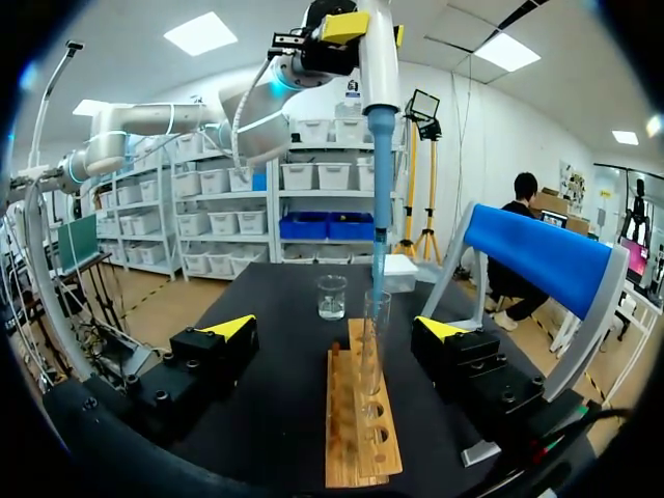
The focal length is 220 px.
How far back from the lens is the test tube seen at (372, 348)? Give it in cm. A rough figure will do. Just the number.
17
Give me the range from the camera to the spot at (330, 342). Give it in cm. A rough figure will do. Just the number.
39
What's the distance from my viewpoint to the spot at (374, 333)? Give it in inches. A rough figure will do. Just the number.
6
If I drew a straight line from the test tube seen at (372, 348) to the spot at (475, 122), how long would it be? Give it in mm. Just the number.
3046
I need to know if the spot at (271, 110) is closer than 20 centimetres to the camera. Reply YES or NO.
NO
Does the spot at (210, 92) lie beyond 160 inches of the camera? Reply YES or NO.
NO
